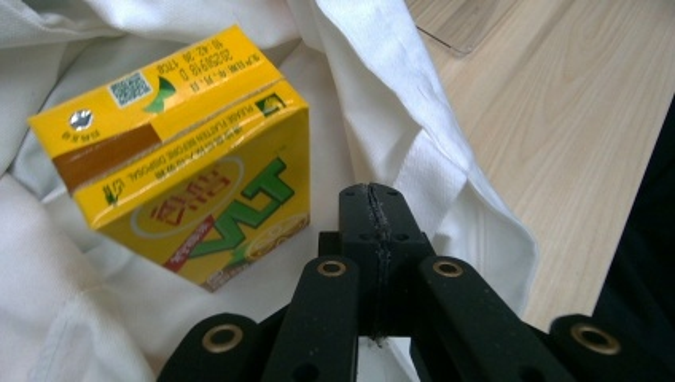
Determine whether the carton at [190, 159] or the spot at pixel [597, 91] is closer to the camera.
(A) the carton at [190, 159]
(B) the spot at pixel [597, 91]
A

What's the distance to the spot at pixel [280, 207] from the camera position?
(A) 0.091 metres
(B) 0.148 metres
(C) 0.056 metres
B

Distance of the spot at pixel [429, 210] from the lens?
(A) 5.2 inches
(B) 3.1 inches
A

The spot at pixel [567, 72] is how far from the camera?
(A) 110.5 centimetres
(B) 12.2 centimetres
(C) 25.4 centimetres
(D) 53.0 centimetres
C

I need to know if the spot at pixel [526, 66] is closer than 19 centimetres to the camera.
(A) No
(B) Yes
A

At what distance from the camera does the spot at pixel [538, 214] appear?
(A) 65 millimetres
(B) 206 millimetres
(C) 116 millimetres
B

